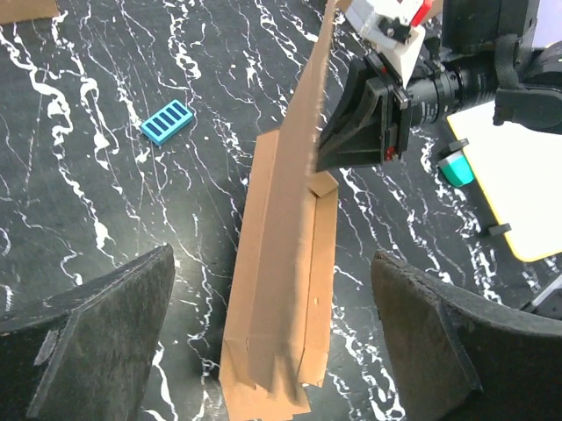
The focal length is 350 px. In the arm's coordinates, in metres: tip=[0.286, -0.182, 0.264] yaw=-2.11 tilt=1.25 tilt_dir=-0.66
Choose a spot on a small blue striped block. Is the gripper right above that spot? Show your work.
Small blue striped block: pixel (174, 116)
Spot straight below the gripper: (195, 305)
Error right in the picture ≈ -0.045 m
Error up in the picture ≈ 0.220 m
Picture right, in the arm's axes = (cos(yaw), sin(yaw)) = (cos(-2.11), sin(-2.11)) = (-0.513, -0.858)
Picture up, in the arm's axes = (-sin(yaw), cos(yaw)) = (0.858, -0.513)
Move = error right × picture right + error up × picture up = -0.045 × (-0.513, -0.858) + 0.220 × (0.858, -0.513) = (0.212, -0.074) m
Target = tip + move = (0.286, -0.182) + (0.212, -0.074) = (0.498, -0.256) m
Distance to move = √(0.212² + (-0.074)²) = 0.225 m
Lined up (within 0.02 m)? 0.225 ≥ 0.02, so no
